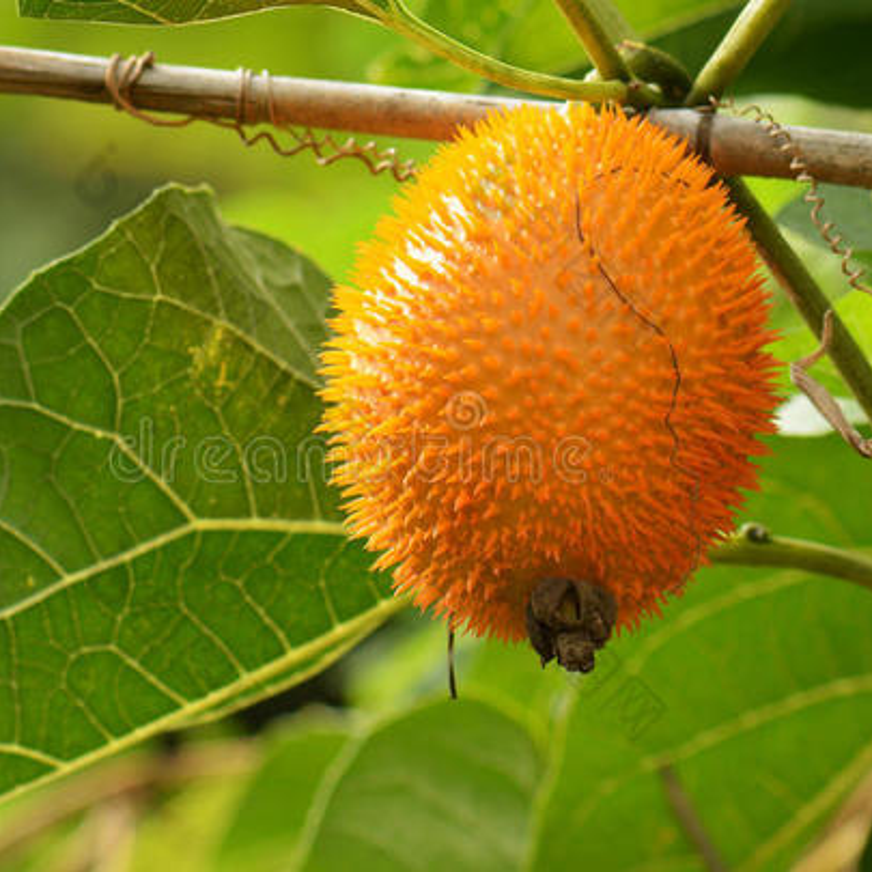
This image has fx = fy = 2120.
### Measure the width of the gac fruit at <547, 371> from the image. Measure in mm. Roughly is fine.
approximately 101 mm

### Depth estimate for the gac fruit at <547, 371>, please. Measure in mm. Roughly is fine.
approximately 465 mm

